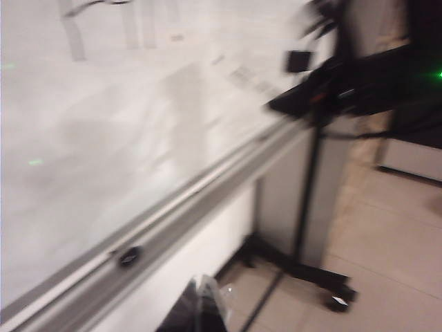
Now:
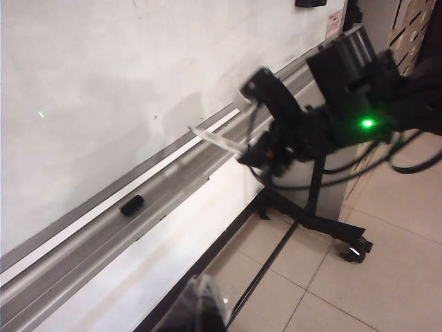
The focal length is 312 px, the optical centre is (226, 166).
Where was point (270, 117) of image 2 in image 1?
[259, 169]
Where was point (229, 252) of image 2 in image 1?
hidden
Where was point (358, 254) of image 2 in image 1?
[342, 303]
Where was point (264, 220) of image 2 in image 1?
[250, 269]
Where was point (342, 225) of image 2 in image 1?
[326, 273]
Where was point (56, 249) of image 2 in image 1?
[52, 303]
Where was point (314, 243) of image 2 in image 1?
[299, 293]
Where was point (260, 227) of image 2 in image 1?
[246, 277]
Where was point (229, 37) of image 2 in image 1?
[223, 99]
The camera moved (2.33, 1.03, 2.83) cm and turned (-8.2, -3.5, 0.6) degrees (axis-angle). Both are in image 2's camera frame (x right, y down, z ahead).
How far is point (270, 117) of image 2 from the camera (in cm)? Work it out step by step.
Same point in image 1: (259, 169)
Lens distortion: small
Without the rotation = (259, 169) rotated by (8.2, 3.5, -0.6) degrees = (279, 123)
Disparity in x = 279 - 270 = 9 px, too small to triangulate
Estimated depth ≈ 64.3 cm
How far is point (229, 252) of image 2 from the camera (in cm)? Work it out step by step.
Same point in image 1: hidden, so can't triangulate
Estimated depth ≈ 154.7 cm
